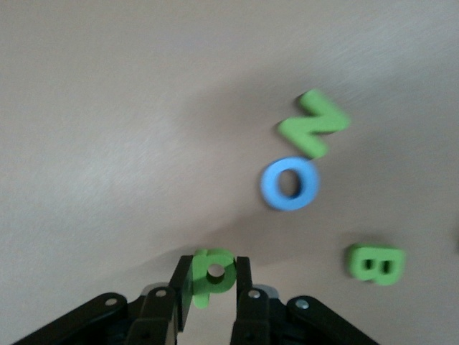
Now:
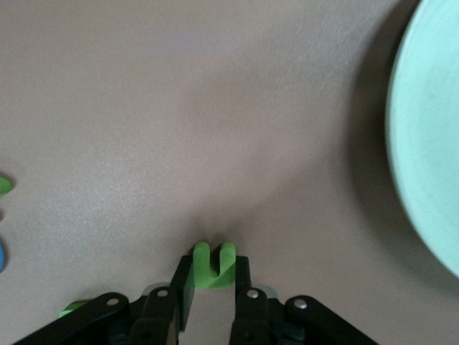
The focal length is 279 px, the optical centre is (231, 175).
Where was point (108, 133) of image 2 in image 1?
[444, 99]
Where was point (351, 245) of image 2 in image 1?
out of view
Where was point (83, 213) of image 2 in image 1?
[396, 164]
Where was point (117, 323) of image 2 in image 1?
on the gripper
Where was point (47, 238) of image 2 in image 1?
[357, 179]
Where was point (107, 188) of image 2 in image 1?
[425, 147]
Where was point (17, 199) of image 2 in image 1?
[344, 139]
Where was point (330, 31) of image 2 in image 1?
out of view
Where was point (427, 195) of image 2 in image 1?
out of view
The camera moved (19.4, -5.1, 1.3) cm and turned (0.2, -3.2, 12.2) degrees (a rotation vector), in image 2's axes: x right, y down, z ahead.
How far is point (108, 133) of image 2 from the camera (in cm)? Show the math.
Same point in image 1: (444, 99)
Lens distortion: small
With the camera's turn undone = (444, 99) rotated by (-0.2, 3.2, -12.2) degrees = (447, 50)
Disparity in x = 447 - 108 = 339 px
Pixels from centre = 447 - 231 = 216 px
Depth = (focal length * move right - pixels from centre * move ahead) / disparity = (279 * 19.4 - 216 * 1.3) / 339 = (5412.6 - 280.8) / 339 = 5131.8 / 339 = 15.1 cm
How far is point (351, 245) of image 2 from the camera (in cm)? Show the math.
Same point in image 1: out of view, so can't triangulate
Depth by eye ~ 15.7 cm
